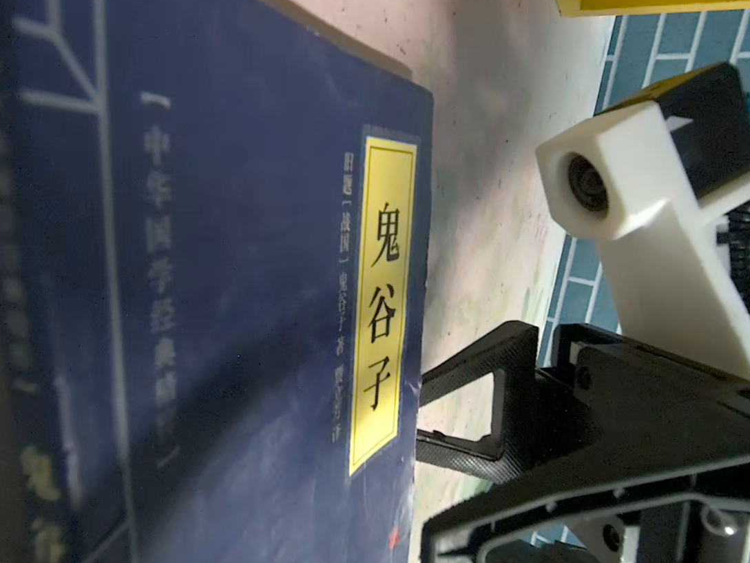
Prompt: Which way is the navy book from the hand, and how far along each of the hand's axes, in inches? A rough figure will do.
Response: left by 1 inch, up by 3 inches and forward by 0 inches

